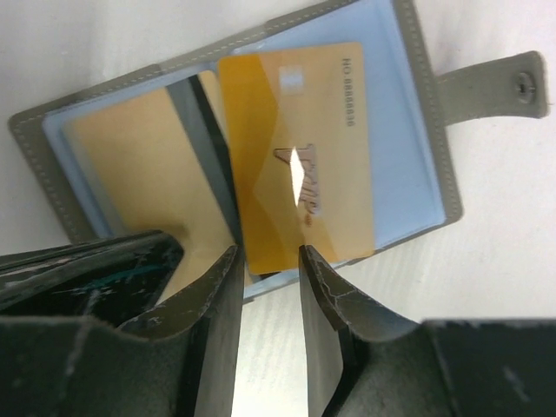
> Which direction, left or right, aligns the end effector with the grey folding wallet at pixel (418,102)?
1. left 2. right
2
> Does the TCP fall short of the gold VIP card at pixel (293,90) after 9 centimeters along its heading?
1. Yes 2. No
2
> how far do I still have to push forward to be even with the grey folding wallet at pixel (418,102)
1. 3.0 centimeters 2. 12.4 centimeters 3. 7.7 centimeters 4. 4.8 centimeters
4
